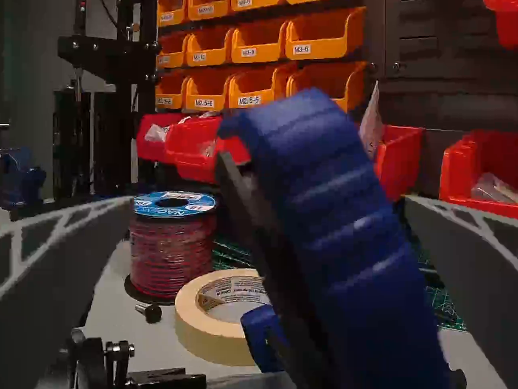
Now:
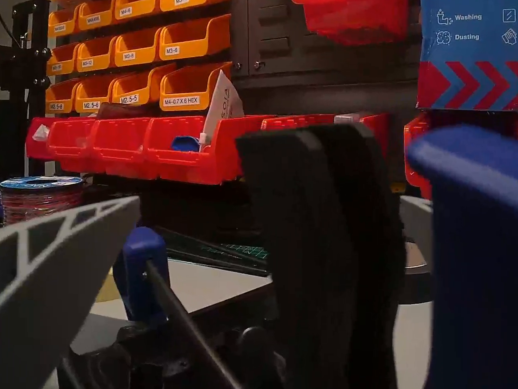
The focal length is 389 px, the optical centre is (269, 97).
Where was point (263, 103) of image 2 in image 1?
[401, 111]
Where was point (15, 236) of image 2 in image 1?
on the gripper
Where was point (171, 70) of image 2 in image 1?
[296, 70]
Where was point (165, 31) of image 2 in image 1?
[292, 26]
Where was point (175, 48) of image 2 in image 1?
[305, 46]
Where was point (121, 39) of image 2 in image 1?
[237, 33]
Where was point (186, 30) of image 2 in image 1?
[310, 24]
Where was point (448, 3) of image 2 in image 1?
out of view
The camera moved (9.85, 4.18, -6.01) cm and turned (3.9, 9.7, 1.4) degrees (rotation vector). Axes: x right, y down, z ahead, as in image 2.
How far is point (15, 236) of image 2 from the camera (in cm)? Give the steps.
Match in image 1: it moves with the camera, so can't triangulate
Depth ≈ 7.4 cm
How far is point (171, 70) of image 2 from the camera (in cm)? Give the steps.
Match in image 1: (296, 70)
Lens distortion: small
Corrected for the turn = (296, 70) rotated by (-3.9, -9.7, -1.4) degrees = (230, 97)
Parallax in x = 230 - 171 = 59 px
Pixels from centre = 230 - 269 = -39 px
Depth = (focal length · move right - pixels from centre · move ahead) / parallax = (389 · 9.85 - (-39) · (-6.01)) / 59 = (3831.65 - 234.39) / 59 = 3597.26 / 59 = 61.0 cm
